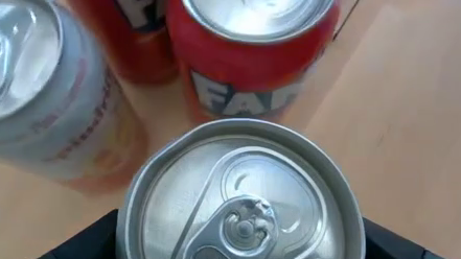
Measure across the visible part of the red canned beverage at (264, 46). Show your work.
Real size ≈ 5.5 cm
Edge pixels: (174, 46), (324, 46)
Size in the image = 324 − 174 = 150 px
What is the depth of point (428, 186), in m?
0.355
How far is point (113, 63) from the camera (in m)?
0.212
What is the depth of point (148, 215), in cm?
8.3
